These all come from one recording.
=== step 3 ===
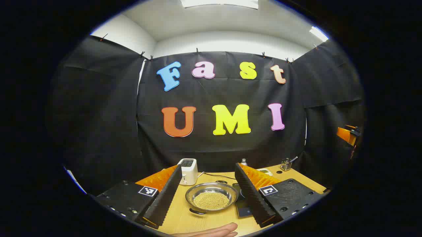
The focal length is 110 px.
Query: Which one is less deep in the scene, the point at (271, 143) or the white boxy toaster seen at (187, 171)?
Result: the white boxy toaster seen at (187, 171)
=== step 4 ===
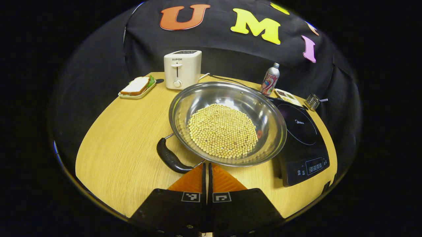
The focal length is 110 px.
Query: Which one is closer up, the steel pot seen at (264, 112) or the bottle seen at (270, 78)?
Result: the steel pot
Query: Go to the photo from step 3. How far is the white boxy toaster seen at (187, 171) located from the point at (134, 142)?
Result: 59.0 cm
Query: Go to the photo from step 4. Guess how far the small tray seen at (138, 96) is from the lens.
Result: 30.3 cm
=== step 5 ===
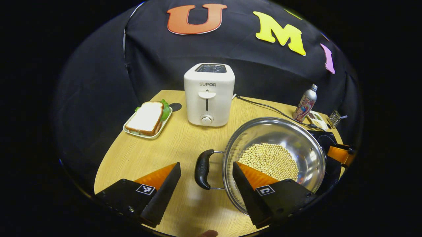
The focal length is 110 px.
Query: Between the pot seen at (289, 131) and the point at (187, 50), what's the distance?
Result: 53.9 cm
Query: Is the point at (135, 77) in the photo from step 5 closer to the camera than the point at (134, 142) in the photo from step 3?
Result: yes
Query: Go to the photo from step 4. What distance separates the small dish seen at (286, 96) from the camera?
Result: 43.7 cm
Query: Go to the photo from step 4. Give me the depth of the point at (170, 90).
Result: 37.0 cm
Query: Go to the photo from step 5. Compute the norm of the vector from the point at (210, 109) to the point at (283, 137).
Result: 21.5 cm
